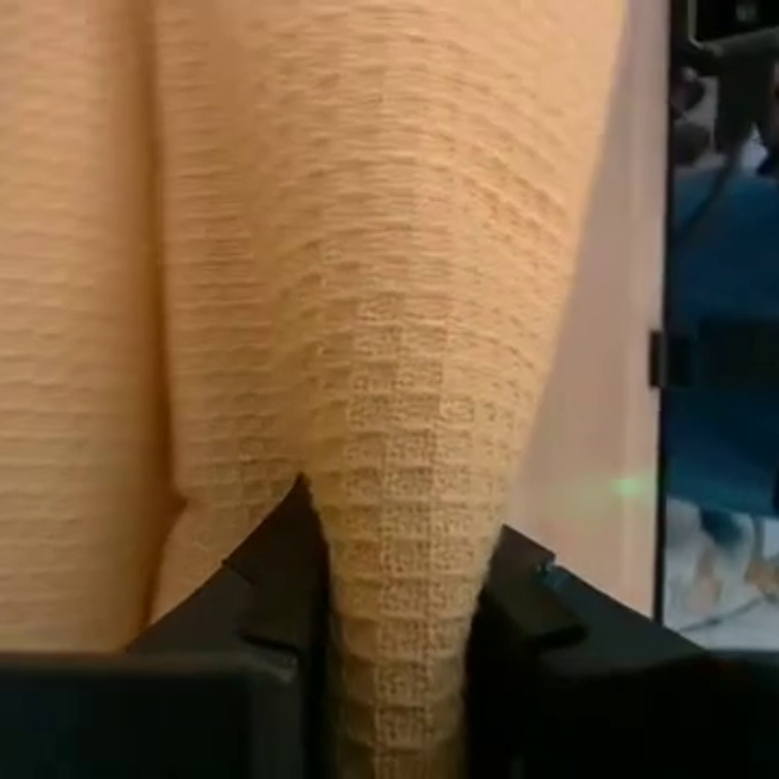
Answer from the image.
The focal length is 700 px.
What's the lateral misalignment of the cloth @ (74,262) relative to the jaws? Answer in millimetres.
Left 45 millimetres
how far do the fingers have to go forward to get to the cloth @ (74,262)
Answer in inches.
0.4 inches
